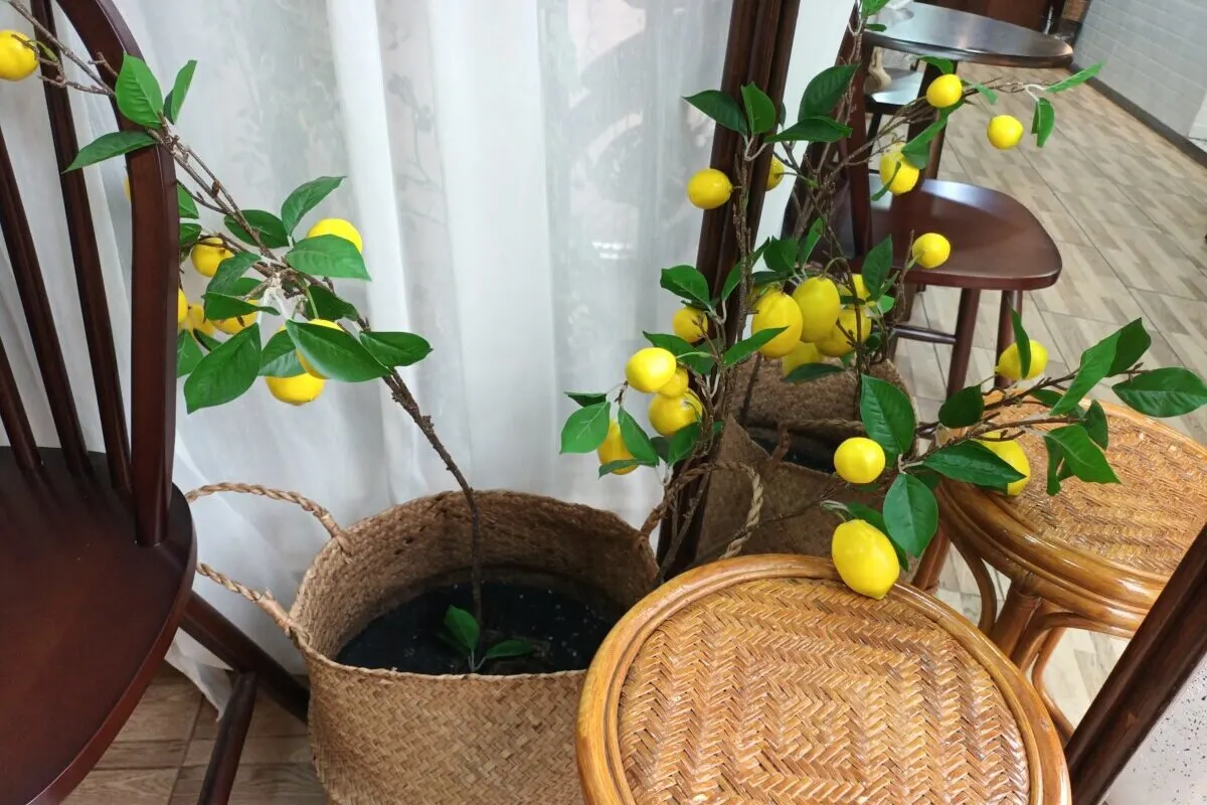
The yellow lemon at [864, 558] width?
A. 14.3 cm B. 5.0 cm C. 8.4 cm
B
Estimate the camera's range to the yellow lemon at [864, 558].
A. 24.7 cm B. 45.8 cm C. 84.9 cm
C
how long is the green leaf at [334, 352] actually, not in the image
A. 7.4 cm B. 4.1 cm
A
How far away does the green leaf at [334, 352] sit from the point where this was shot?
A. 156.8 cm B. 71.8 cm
B
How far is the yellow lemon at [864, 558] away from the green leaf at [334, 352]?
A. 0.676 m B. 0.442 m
B
